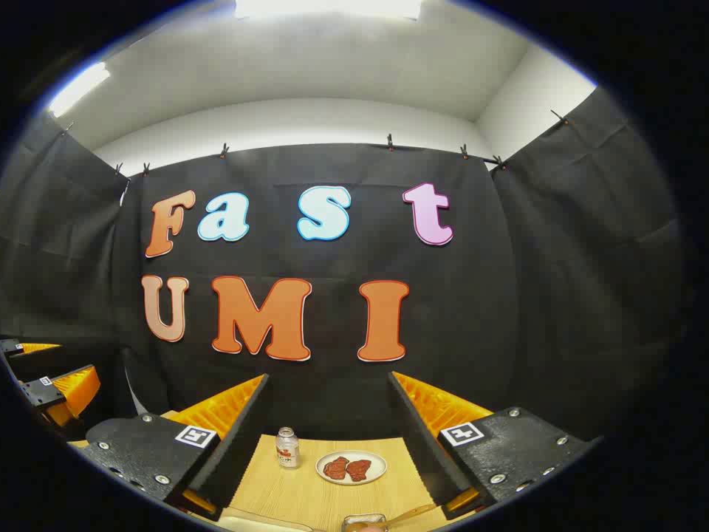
> Please tell me the depth of the small bottle at pixel (287, 448) as seen from the camera. No need to be exact.
approximately 406 millimetres
> The spot at pixel (196, 363) and the small bottle at pixel (287, 448): distance? No need to be exact.
approximately 513 millimetres
> What is the distance between the camera and the spot at pixel (317, 409)? No need to be exact.
approximately 662 millimetres
> What's the distance to the spot at pixel (520, 216) from the camera position? No need to be exact.
approximately 809 millimetres
